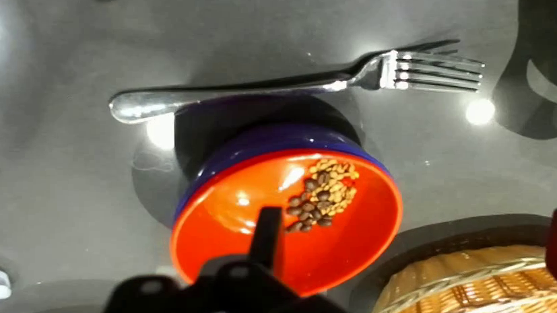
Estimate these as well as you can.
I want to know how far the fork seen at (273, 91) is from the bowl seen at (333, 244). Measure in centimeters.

It comes to 11.9 centimeters.

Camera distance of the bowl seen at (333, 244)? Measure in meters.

Looks like 0.340 meters.

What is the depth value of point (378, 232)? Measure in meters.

About 0.311 meters.

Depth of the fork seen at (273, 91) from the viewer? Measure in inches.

Its depth is about 11.2 inches.

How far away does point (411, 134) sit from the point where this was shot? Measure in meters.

About 0.324 meters from the camera.

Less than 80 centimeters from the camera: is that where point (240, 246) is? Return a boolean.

True

